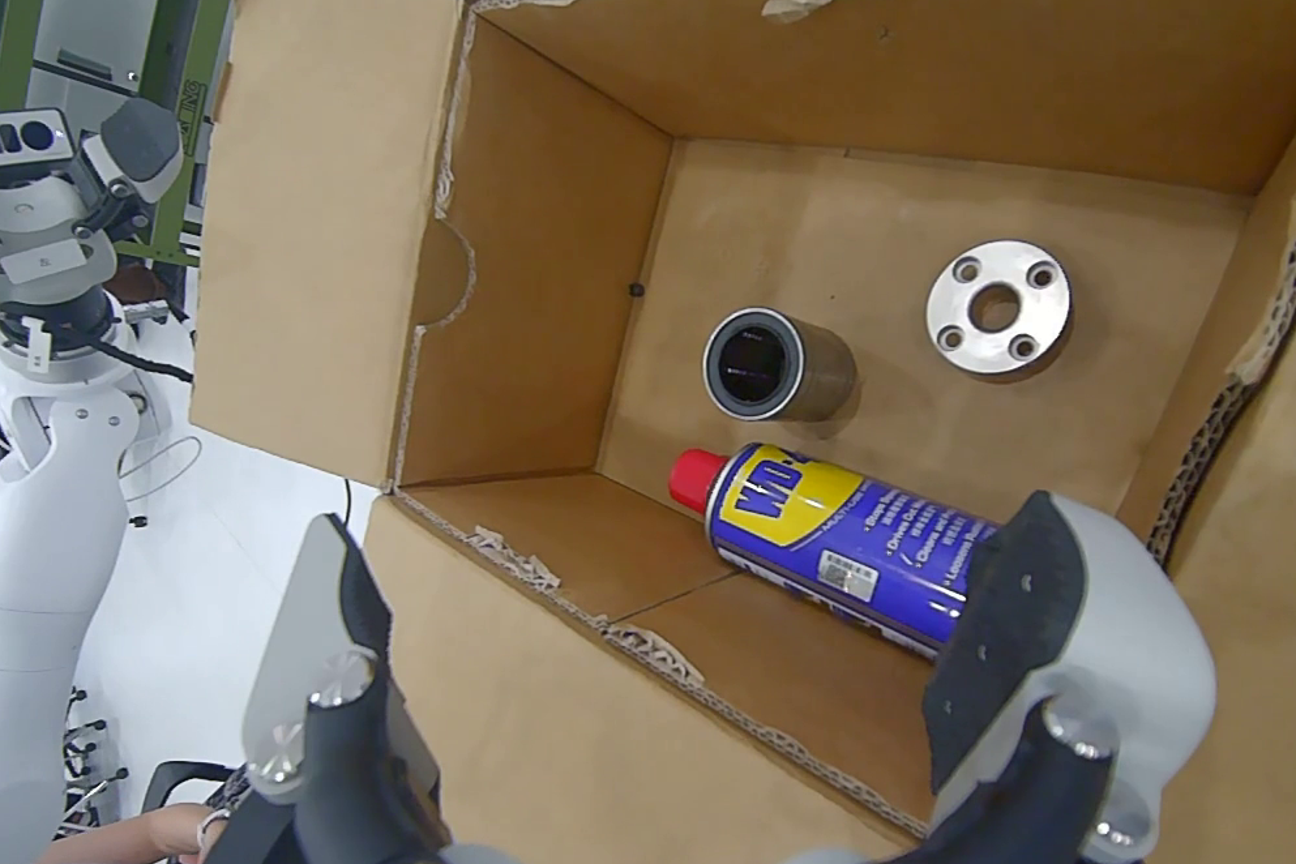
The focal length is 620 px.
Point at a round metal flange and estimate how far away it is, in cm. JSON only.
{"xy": [996, 311], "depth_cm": 28.5}
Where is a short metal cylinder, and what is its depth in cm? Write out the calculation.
Position in the image: (753, 345)
Edges: (703, 362), (855, 368)
Apparent size = √((855 - 703)² + (368 - 362)²) = 152 px
True size ≈ 7.9 cm
Depth = focal length × true size / apparent size = 620 × 7.9 / 152 = 32.2 cm
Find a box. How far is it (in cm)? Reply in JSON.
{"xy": [787, 67], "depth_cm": 24.2}
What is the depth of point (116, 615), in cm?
285.5
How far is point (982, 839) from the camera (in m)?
0.062
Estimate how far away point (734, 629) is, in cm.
26.2
